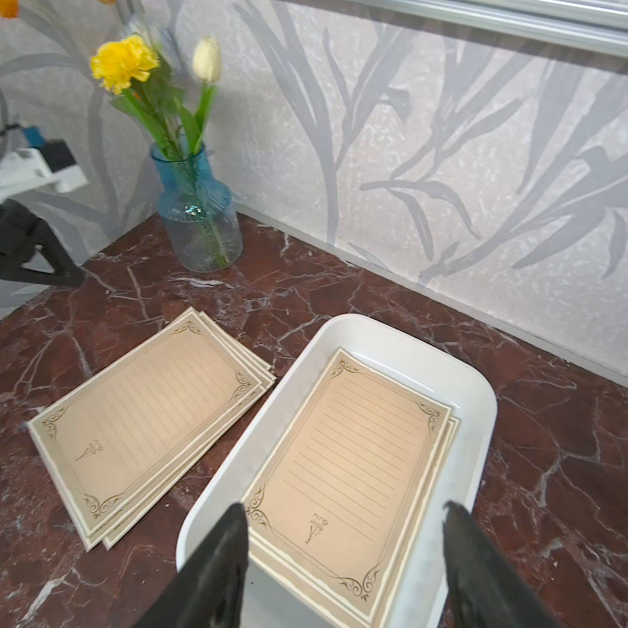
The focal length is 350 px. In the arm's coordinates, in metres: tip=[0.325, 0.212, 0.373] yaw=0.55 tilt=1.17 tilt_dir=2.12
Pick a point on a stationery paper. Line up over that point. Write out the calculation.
Stationery paper: pixel (335, 498)
Going straight down, the gripper lands at: (344, 606)
Offset right in the picture ≈ -0.011 m
Offset up in the picture ≈ 0.098 m
Picture right, in the arm's axes = (cos(yaw), sin(yaw)) = (cos(0.55), sin(0.55)) = (0.853, 0.523)
Picture up, in the arm's axes = (-sin(yaw), cos(yaw)) = (-0.523, 0.853)
Move = offset right * picture right + offset up * picture up = -0.011 * (0.853, 0.523) + 0.098 * (-0.523, 0.853) = (-0.061, 0.078) m
Goal = tip + move = (0.325, 0.212) + (-0.061, 0.078) = (0.264, 0.290) m
Length of the move = sqrt((-0.061)^2 + 0.078^2) = 0.099 m
Lined up before the move (within 0.02 m)? 0.099 >= 0.02, so no
